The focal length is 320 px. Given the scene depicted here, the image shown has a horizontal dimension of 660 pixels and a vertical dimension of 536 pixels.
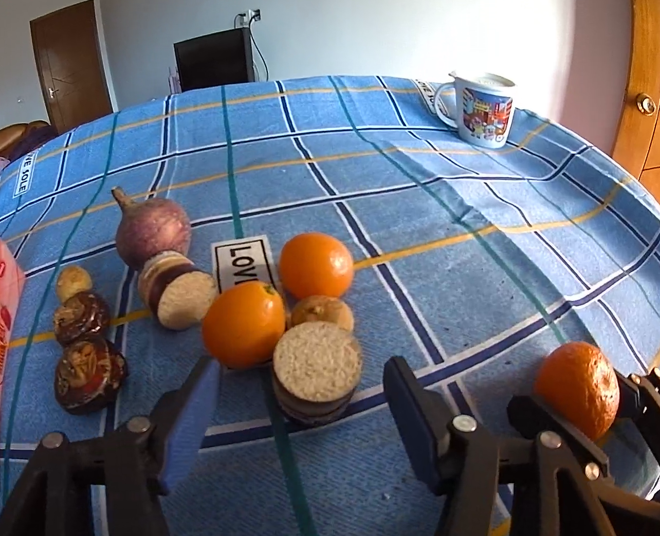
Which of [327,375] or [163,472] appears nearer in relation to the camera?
[163,472]

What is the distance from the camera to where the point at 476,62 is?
874mm

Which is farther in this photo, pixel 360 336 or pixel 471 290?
pixel 471 290

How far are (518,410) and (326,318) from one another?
92 millimetres

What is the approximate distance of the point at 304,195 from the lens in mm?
250

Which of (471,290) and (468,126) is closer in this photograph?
(471,290)

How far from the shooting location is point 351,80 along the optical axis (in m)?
0.41

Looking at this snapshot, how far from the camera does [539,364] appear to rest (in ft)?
0.43

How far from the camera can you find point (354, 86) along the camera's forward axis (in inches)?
15.95

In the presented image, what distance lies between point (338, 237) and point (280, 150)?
16.9 centimetres

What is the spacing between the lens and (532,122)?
0.38m

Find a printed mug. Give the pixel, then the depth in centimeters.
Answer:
(485, 108), 33.9 centimeters

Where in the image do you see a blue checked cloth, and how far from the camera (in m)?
[464,218], 0.224 m

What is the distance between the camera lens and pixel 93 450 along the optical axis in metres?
0.06

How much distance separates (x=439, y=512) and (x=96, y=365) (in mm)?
157

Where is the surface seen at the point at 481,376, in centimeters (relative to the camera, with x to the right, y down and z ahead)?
(7.4, 5.1, 13.2)

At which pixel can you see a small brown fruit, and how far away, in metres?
(323, 312), 0.133 metres

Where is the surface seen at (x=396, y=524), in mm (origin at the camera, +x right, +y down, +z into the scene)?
(27, 93, 85)

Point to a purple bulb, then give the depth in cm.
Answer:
(153, 234), 15.5 cm

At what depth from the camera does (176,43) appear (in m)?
1.49

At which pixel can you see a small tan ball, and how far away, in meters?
(74,282), 0.144 meters

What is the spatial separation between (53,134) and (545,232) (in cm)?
383.6
